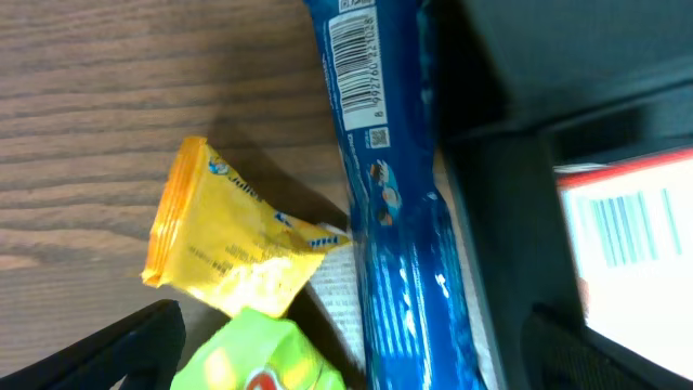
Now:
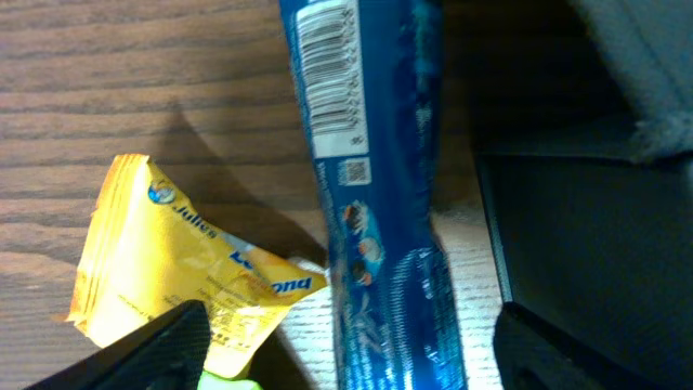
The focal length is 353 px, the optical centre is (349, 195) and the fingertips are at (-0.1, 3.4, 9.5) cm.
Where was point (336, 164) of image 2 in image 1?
[362, 133]
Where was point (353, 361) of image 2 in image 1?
[378, 289]
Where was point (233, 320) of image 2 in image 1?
[279, 266]
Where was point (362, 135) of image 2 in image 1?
[381, 111]
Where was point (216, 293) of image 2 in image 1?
[266, 243]
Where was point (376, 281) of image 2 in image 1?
[396, 222]
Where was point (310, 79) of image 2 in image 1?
[340, 70]
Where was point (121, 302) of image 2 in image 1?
[190, 254]
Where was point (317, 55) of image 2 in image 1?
[346, 52]
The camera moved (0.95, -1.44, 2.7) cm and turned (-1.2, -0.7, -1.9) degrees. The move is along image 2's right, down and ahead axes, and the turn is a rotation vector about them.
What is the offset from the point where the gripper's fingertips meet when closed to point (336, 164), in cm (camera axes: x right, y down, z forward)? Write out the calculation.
Same point in image 1: (362, 133)
Lens distortion: small
Corrected for the turn = (362, 133) rotated by (1.2, 0.7, 1.9) degrees = (369, 126)
Disparity in y = 126 - 164 = -38 px
Pixels from centre = 126 - 195 = -69 px
Depth = (focal length * move down - pixels from centre * move ahead) / disparity = (353 * (-1.44) - (-69) * 2.7) / (-38) = (-508.32 - (-186.3)) / (-38) = -322.02 / (-38) = 8.5 cm
Right of the camera = (x - centre x) * depth / focal length = (336 - 349) * 8.5 / 353 = -0.3 cm
Down from the camera = (y - centre y) * depth / focal length = (164 - 195) * 8.5 / 353 = -0.7 cm
Offset = (right, down, depth) - fingertips = (-0.3, -0.7, 8.5) - (-0.1, 3.4, 9.5) = (-0.2, -4.1, -1.0) cm
Between the fingers? no
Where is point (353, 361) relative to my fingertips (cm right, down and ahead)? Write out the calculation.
Same point in image 1: (378, 289)
Lens distortion: small
Corrected for the turn = (378, 289) rotated by (1.2, 0.7, 1.9) degrees = (379, 282)
Disparity in y = 282 - 361 = -79 px
Pixels from centre = 282 - 195 = 87 px
Depth = (focal length * move down - pixels from centre * move ahead) / disparity = (353 * (-1.44) - 87 * 2.7) / (-79) = (-508.32 - 234.9) / (-79) = -743.22 / (-79) = 9.4 cm
Right of the camera = (x - centre x) * depth / focal length = (353 - 349) * 9.4 / 353 = 0.1 cm
Down from the camera = (y - centre y) * depth / focal length = (361 - 195) * 9.4 / 353 = 4.4 cm
Offset = (right, down, depth) - fingertips = (0.1, 4.4, 9.4) - (-0.1, 3.4, 9.5) = (0.2, 1.0, -0.1) cm
Between the fingers? yes
